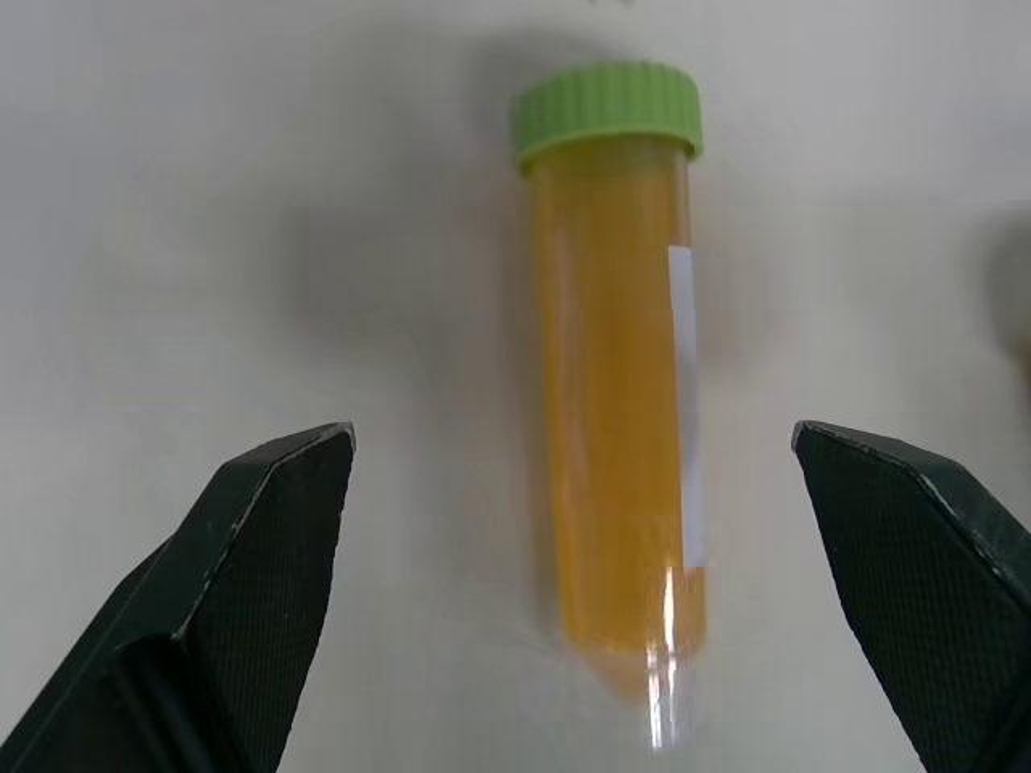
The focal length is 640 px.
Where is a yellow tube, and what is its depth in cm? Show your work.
Location: (622, 401)
Edge pixels: (606, 63), (610, 669)
Span in pixels = sqrt((610 - 606)^2 + (669 - 63)^2) = 606 px
Real span ≈ 10.9 cm
Distance from the camera = focal length * real span / span in pixels = 640 * 10.9 / 606 = 11.5 cm
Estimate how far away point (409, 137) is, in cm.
13.1
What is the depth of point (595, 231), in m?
0.112
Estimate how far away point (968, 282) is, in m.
0.128
